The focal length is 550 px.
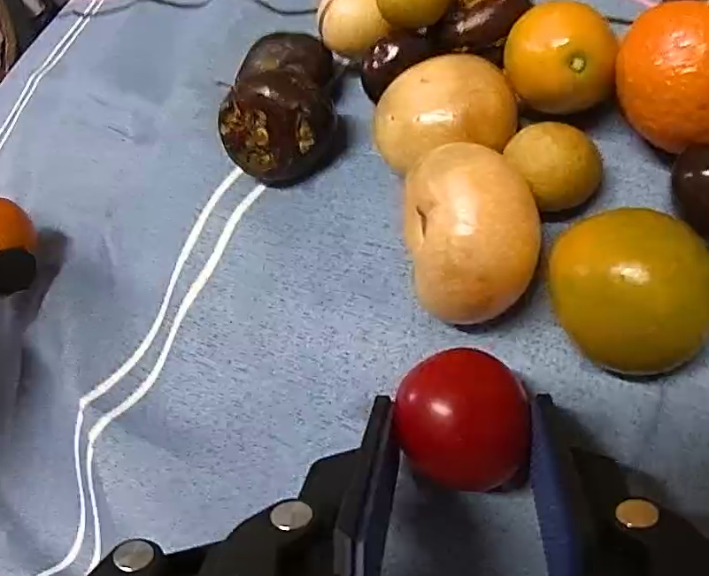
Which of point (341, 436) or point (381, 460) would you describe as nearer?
point (381, 460)

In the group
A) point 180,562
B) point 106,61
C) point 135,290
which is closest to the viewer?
point 180,562

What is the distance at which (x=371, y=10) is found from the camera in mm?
184

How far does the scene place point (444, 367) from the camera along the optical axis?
0.384 feet

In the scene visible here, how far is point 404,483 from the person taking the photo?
13.1cm

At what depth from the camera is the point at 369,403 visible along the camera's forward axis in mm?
146

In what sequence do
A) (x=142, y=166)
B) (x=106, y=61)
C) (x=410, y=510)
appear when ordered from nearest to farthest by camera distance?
(x=410, y=510) < (x=142, y=166) < (x=106, y=61)

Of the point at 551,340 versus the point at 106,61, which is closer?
the point at 551,340

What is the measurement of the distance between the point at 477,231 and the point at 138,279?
0.147 meters

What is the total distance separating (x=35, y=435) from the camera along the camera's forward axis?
0.200m

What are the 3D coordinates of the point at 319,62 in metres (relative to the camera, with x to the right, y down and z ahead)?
(-0.017, -0.088, 0.201)

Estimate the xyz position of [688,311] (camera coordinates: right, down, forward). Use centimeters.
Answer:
(6.9, 0.5, 9.7)

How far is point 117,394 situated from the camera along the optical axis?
184 millimetres

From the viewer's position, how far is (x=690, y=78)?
11.2cm

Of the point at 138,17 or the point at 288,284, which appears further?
the point at 138,17

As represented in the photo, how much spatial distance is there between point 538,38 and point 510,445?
11.2 cm

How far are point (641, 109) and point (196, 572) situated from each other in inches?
5.81

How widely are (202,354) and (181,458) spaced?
0.116ft

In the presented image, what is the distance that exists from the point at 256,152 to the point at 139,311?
0.075 m

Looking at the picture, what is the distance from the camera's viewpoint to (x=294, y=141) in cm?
18.6

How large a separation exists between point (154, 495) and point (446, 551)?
9.6cm

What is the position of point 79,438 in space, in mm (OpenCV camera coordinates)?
(-108, 57, 185)

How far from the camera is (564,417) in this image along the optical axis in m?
0.123
